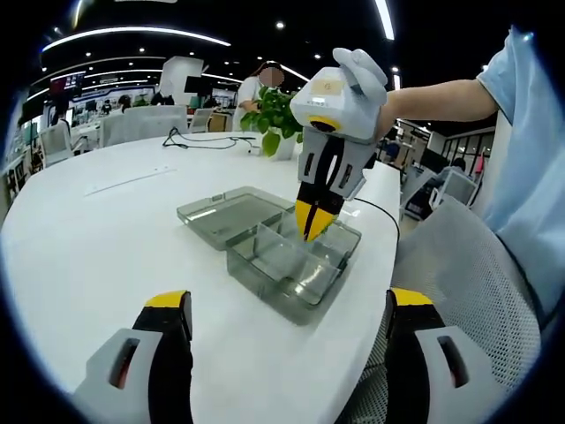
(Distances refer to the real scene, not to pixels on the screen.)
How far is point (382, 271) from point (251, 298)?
0.687 feet

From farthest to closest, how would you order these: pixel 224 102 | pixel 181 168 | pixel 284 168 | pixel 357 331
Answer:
pixel 224 102, pixel 284 168, pixel 181 168, pixel 357 331

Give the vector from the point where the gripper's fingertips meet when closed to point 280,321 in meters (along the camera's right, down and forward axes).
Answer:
(-0.011, 0.055, 0.049)

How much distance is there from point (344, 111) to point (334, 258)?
214 mm

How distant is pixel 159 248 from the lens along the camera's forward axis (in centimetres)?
20.5

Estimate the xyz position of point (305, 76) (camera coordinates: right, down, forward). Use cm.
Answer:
(50.8, -382.8, 429.4)

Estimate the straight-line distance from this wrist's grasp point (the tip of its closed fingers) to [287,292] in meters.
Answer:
0.038

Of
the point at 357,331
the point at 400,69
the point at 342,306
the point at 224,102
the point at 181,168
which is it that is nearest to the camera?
the point at 357,331

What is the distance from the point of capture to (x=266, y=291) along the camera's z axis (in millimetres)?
172

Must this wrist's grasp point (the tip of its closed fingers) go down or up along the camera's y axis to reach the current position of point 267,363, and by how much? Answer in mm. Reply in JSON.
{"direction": "down", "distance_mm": 76}

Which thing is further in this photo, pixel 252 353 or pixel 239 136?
pixel 239 136

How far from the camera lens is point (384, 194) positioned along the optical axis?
0.651 metres

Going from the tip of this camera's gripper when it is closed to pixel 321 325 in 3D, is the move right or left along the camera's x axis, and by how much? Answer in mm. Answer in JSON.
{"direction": "right", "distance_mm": 33}

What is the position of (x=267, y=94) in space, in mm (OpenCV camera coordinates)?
(-82, -474, 648)

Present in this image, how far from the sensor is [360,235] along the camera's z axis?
0.254m

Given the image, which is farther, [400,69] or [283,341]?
[400,69]

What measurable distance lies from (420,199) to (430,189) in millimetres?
269

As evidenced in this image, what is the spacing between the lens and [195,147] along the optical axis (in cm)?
69.2

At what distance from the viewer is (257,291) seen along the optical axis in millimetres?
188

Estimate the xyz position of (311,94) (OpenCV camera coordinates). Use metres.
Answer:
(0.018, -0.087, 0.120)

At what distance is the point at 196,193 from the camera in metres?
0.359

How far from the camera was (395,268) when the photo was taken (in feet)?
0.994

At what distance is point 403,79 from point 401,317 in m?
5.036

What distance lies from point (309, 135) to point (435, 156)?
3.701m

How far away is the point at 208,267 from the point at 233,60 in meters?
5.839

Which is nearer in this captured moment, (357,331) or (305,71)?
(357,331)

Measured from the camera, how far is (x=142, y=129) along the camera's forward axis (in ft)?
2.428
